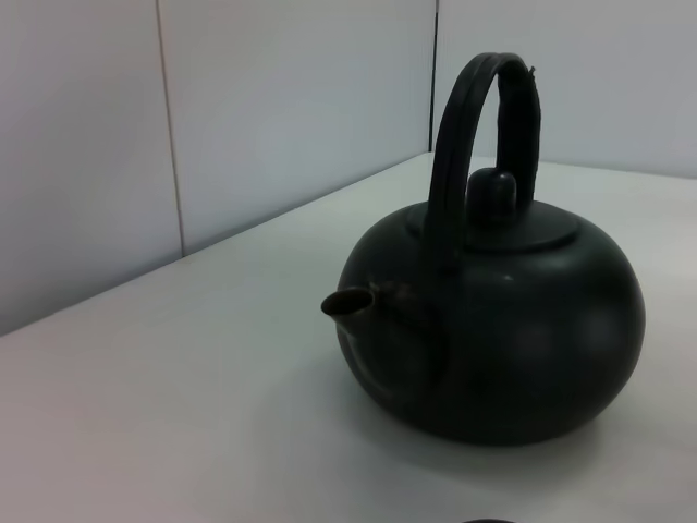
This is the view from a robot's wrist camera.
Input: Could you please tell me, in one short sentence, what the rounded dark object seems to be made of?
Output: It seems to be made of a smooth, dark material, possibly ceramic or coated metal.
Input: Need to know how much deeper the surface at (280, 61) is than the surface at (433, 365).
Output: 304 mm.
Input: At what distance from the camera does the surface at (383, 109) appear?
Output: 727 mm.
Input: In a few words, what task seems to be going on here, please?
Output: Possibly approaching a teapot; not clear
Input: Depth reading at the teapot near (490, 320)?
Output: 252 mm.
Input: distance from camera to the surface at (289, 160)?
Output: 603 mm.
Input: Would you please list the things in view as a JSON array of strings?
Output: ["black teapot", "white surface", "white wall panels", "partial dark object at the bottom edge"]
